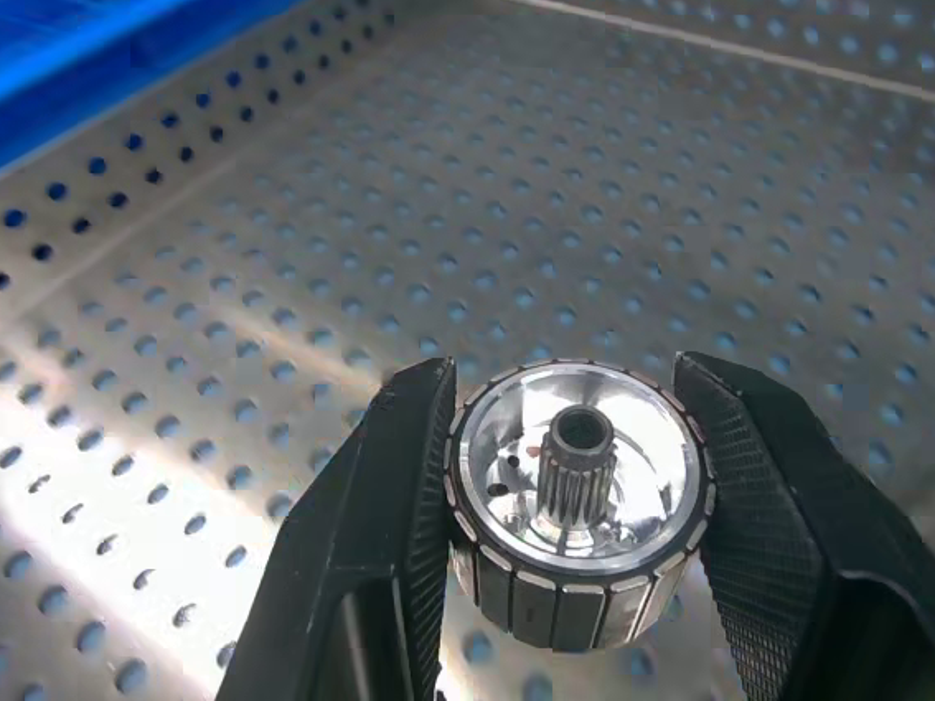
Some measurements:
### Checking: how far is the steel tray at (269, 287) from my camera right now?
approximately 23.0 cm

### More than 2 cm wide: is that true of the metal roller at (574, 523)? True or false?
true

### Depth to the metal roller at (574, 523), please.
approximately 7.8 cm

